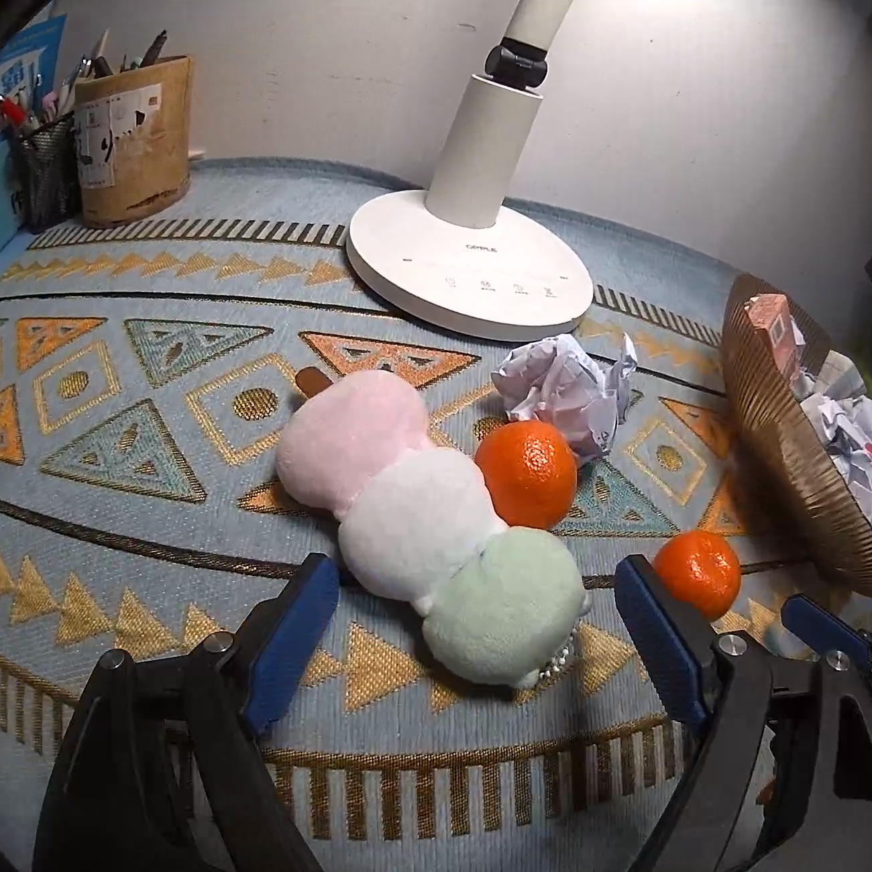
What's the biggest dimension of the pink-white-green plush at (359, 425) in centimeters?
Approximately 5.3 cm
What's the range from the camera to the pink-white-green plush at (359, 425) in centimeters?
Approximately 12.1 cm
